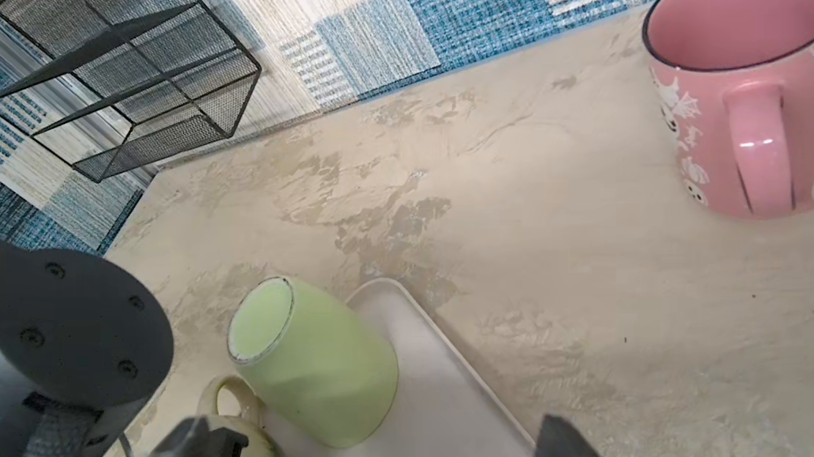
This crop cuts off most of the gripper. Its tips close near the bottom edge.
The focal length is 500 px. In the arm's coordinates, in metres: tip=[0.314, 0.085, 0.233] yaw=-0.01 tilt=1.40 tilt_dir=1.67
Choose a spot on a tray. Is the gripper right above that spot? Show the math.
Tray: pixel (439, 388)
Spot straight below the gripper: below the image
Gap right in the image ≈ -0.075 m
Gap up in the image ≈ 0.131 m
Image right, in the arm's axes = (cos(yaw), sin(yaw)) = (cos(-0.01), sin(-0.01)) = (1.000, -0.010)
Image up, in the arm's axes = (-sin(yaw), cos(yaw)) = (0.010, 1.000)
Move = gap right · image right + gap up · image up = -0.075 · (1.000, -0.010) + 0.131 · (0.010, 1.000) = (-0.074, 0.132) m
Goal = tip + move = (0.314, 0.085) + (-0.074, 0.132) = (0.240, 0.217) m
Distance to move = √((-0.074)² + 0.132²) = 0.151 m
Lined up (within 0.02 m)? 0.151 ≥ 0.02, so no
